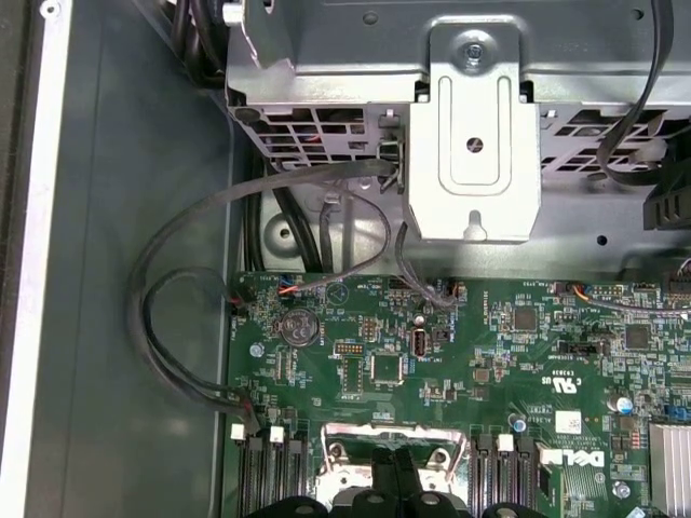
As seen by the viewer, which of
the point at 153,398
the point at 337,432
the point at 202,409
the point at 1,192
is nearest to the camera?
the point at 1,192

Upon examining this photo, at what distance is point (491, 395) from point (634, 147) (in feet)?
0.462

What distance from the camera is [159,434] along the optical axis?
0.547 ft

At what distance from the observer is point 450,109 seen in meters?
0.155

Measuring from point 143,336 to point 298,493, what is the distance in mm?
138

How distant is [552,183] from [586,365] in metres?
0.103

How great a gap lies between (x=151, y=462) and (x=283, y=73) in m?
0.156

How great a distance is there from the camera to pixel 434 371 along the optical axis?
0.751 feet

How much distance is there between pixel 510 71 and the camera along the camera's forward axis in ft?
0.509

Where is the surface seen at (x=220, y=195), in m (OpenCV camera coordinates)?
(-0.045, -0.025, 0.153)

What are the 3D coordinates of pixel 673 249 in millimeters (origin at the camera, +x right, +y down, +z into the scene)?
(186, -8, 240)

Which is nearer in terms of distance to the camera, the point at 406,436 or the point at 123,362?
the point at 123,362

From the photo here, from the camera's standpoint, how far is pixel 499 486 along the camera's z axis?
0.220m

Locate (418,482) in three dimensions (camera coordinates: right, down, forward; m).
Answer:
(0.019, 0.059, 0.113)

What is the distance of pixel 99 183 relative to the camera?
0.127 m

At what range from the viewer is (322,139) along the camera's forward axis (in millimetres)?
200

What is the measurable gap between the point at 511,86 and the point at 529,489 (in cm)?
19.5

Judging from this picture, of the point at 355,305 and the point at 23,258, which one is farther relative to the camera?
the point at 355,305

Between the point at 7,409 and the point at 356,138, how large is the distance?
0.159 m

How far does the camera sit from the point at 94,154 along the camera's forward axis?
12.4 centimetres

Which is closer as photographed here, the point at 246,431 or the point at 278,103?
the point at 278,103

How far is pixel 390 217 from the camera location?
0.249 meters

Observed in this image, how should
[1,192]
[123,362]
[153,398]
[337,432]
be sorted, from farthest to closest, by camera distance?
[337,432] > [153,398] > [123,362] > [1,192]
